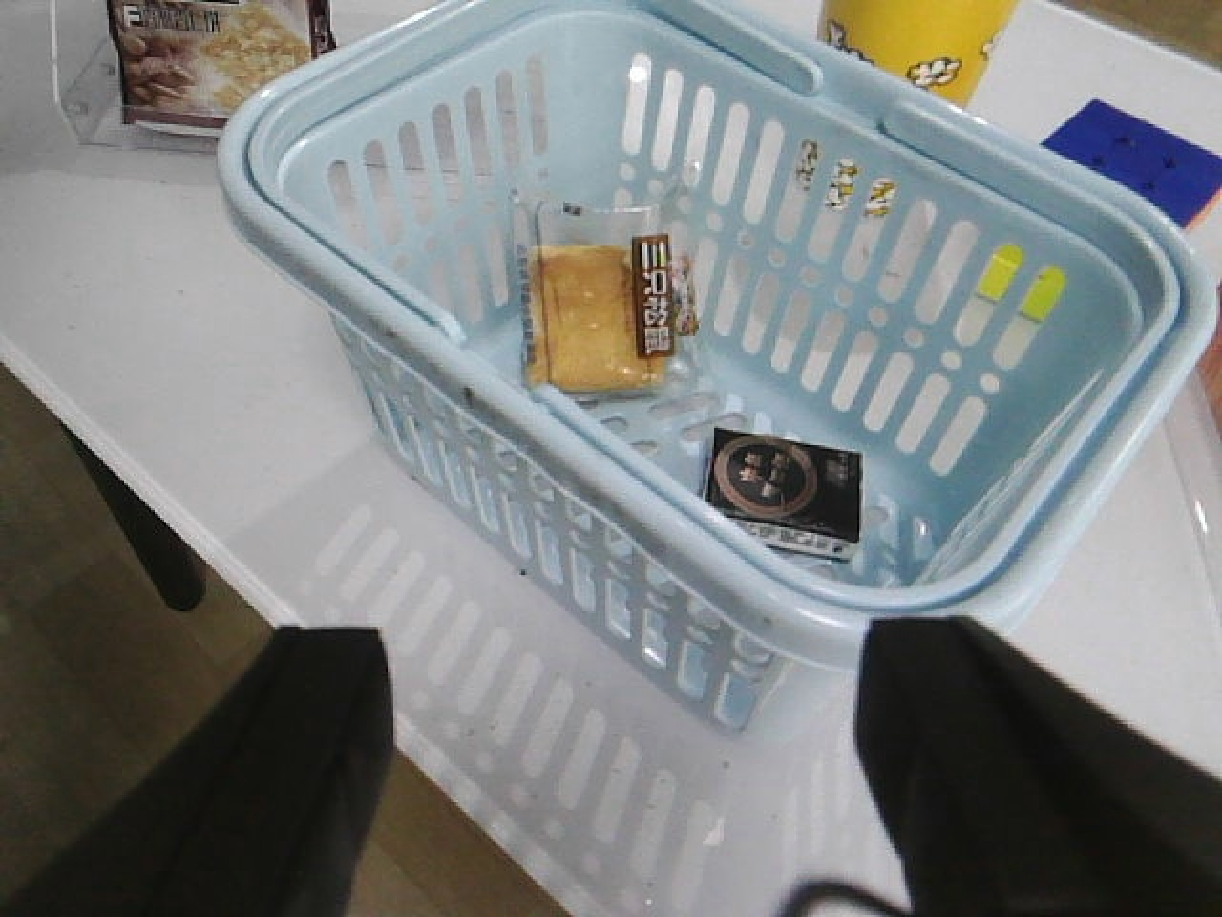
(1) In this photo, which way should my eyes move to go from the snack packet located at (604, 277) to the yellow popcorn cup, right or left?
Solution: right
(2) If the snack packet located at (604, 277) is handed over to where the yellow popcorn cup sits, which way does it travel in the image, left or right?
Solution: right
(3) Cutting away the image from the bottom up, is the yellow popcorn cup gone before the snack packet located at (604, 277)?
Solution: no
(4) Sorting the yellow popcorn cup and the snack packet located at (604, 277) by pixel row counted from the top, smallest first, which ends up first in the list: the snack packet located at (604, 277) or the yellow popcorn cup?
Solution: the yellow popcorn cup
